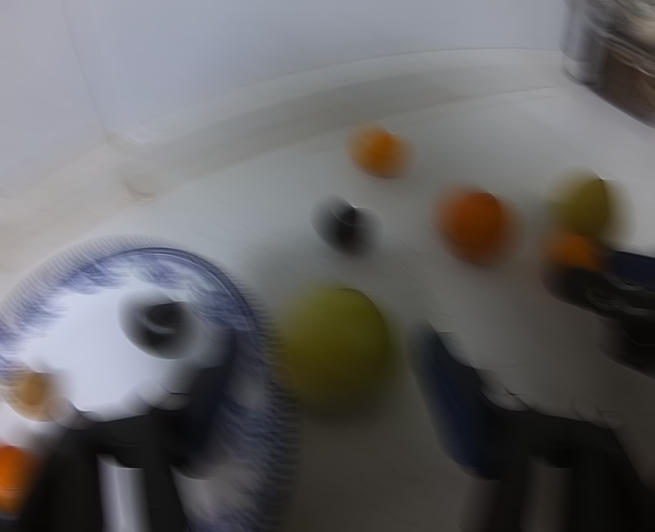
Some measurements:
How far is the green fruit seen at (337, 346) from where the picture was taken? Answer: 108 mm
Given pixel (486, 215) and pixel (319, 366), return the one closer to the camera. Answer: pixel (319, 366)
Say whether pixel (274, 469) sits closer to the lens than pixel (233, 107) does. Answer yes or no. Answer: yes
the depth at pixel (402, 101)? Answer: 319 mm
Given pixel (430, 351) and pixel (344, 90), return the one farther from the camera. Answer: pixel (344, 90)
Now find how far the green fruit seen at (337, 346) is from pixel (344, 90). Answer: 259 mm
